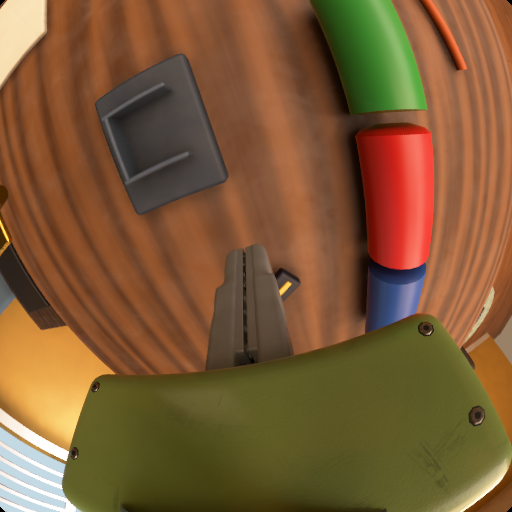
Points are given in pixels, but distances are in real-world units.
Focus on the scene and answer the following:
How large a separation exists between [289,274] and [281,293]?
2.2cm

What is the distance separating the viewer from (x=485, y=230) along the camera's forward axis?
8.40 inches

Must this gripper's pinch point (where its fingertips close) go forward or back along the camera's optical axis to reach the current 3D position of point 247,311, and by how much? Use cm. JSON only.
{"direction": "back", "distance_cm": 6.6}

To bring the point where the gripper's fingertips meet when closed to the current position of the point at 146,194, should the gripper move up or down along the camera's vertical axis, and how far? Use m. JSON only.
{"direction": "up", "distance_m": 0.046}

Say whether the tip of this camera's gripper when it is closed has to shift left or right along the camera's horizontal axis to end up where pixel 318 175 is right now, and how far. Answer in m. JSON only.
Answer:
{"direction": "right", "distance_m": 0.061}

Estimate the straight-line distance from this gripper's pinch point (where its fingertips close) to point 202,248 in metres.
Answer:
0.080

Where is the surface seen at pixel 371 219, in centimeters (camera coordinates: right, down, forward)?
(9.9, -3.1, 16.6)

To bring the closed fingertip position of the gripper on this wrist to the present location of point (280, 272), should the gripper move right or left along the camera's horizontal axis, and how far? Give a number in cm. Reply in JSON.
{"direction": "right", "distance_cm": 3.0}

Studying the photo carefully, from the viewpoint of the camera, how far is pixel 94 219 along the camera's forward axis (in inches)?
7.30

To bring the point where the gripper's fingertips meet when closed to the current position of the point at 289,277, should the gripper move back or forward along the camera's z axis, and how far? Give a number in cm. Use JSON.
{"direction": "forward", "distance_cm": 7.2}

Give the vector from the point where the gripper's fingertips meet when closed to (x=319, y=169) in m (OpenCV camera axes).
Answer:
(0.062, -0.071, 0.030)

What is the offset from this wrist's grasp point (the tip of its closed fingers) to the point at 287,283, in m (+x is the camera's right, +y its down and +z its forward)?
(0.037, 0.034, 0.072)

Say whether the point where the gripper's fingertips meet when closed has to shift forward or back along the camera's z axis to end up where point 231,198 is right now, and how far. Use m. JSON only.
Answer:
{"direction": "forward", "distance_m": 0.041}

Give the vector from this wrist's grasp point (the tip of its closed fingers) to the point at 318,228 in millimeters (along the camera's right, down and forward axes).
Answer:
(66, -21, 59)

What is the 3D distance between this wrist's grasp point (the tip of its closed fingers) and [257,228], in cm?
6.0

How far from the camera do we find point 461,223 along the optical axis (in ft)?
0.677

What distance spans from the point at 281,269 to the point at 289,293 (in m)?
0.029

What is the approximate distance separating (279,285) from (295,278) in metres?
0.018

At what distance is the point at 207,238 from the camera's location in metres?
0.205

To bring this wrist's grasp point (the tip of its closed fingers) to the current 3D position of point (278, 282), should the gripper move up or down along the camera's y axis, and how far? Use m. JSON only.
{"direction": "down", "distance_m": 0.033}
